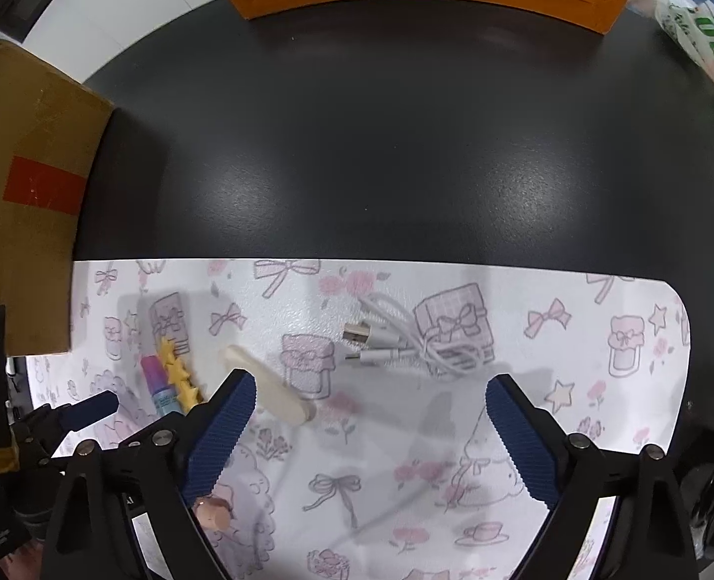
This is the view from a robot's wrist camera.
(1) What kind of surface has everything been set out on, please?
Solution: Things are set out on a dark, slightly glossy table that is partly covered by a light mat.
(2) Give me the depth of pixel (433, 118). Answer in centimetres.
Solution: 15.9 cm.
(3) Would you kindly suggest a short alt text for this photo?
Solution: Gripper jaws near a coiled white USB cable
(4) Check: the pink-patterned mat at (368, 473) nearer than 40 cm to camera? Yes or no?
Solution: yes
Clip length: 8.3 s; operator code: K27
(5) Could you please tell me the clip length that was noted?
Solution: 8.3 s
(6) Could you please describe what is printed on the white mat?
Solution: It is printed with pink and mauve drawings such as bows, flowers, stars and jars.
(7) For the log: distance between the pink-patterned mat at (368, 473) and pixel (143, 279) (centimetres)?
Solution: About 21.0 cm.
